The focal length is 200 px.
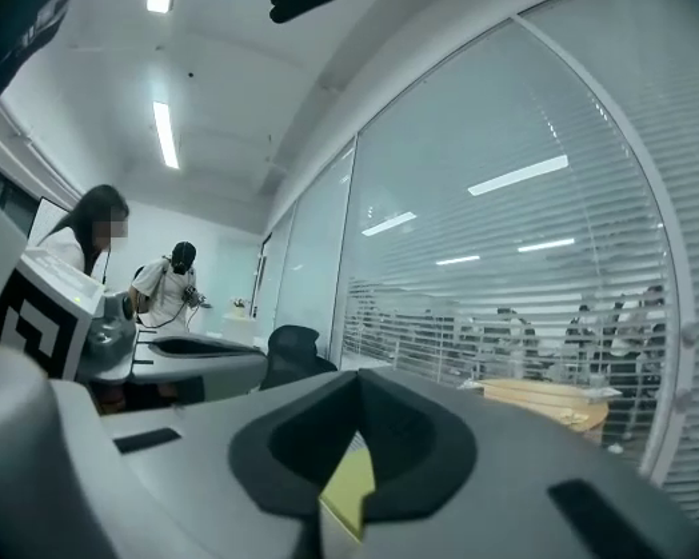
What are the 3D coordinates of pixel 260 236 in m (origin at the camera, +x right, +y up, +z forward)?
(-1.691, 0.803, 3.617)

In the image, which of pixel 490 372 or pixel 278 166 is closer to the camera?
pixel 490 372

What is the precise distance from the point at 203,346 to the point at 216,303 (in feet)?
11.53

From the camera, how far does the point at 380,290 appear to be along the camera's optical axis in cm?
72.6

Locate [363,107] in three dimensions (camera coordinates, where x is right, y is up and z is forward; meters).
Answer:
(0.091, 1.258, 1.190)

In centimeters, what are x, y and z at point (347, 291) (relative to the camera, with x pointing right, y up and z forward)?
(-0.9, -5.4, 90.5)

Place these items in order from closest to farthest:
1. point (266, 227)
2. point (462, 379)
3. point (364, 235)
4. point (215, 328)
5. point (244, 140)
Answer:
point (462, 379)
point (364, 235)
point (244, 140)
point (215, 328)
point (266, 227)

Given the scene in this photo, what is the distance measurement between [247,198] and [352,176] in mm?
3249

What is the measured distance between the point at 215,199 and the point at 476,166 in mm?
3969

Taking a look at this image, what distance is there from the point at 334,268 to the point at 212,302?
2902 millimetres

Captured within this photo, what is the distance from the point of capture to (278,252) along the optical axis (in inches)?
90.20

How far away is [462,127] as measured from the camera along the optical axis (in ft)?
1.68

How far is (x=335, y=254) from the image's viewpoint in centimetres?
105.9

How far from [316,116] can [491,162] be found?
253.2 centimetres

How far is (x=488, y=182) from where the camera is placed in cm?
43.2

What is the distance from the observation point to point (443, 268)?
52.2cm

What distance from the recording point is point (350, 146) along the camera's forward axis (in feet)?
4.03

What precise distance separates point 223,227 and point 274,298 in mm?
2138

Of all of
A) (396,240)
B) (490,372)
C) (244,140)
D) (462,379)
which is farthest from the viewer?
(244,140)

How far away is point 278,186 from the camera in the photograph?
3445 mm

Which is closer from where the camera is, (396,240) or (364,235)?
(396,240)

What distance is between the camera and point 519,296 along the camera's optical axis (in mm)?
346

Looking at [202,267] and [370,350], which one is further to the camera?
[202,267]
